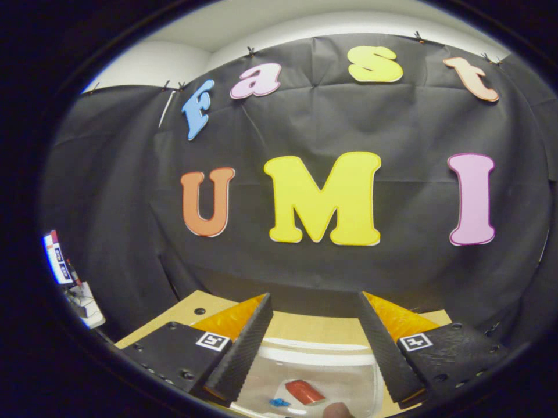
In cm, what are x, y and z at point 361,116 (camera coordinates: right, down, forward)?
(23.0, -32.0, 45.3)

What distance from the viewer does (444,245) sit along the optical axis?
1.184 ft

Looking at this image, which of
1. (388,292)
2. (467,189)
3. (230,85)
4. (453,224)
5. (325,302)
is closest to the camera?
(467,189)

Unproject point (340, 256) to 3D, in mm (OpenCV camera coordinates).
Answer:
(183, 167, 529)

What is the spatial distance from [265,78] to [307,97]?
245 mm

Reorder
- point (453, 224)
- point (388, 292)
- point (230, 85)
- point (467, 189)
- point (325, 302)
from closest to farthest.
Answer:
1. point (467, 189)
2. point (453, 224)
3. point (388, 292)
4. point (325, 302)
5. point (230, 85)

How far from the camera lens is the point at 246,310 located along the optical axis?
117mm

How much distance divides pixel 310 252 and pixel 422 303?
46.5cm

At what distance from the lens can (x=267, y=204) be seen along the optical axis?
61.6cm

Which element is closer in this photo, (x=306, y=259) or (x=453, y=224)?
(x=453, y=224)

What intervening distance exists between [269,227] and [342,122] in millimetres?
450

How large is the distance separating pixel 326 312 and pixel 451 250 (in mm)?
509

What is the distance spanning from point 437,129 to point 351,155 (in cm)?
29.9

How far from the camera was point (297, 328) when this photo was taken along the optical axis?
55.3 centimetres

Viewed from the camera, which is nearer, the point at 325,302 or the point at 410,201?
the point at 410,201

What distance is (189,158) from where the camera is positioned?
772mm

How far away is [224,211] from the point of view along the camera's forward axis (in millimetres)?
696

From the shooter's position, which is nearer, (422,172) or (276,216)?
(422,172)

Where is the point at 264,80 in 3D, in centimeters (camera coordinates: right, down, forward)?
(-9.9, -59.0, 58.2)

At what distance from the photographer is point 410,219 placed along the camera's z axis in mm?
415

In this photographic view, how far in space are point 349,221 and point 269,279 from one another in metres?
0.377

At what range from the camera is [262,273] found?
2.146 feet

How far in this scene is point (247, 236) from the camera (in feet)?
2.174
